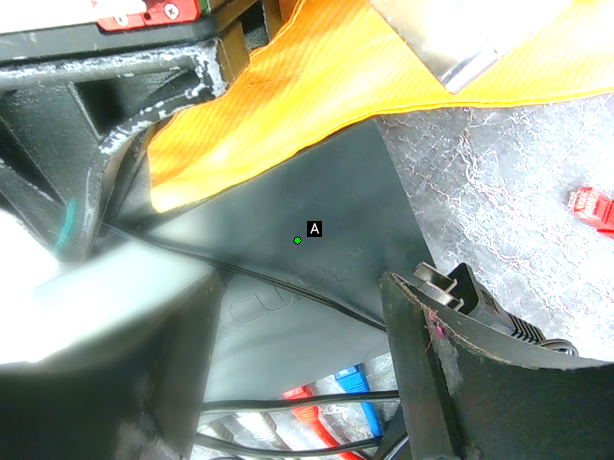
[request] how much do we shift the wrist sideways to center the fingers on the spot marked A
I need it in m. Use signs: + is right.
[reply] -0.001
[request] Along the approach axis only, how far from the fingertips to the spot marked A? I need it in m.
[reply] 0.012
